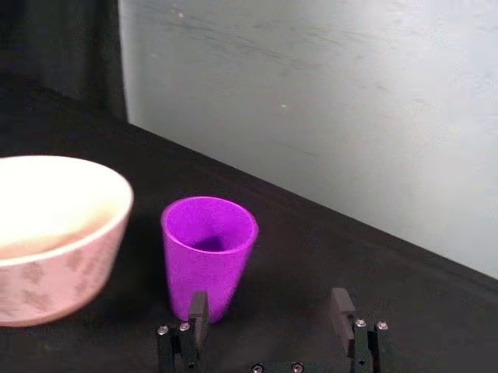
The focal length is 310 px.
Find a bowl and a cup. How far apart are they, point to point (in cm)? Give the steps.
Bowl: pixel (66, 206), depth: about 27.2 cm
Cup: pixel (210, 233), depth: about 25.1 cm
Difference across the image: about 13.3 cm
Depth difference = 27.2 - 25.1 = 2.1 cm
Distance = sqrt(difference across the image^2 + depth difference^2) = sqrt(13.3^2 + 2.1^2) = 13.5 cm
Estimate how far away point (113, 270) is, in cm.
27.2
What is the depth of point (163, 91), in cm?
87.6
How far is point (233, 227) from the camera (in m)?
0.240
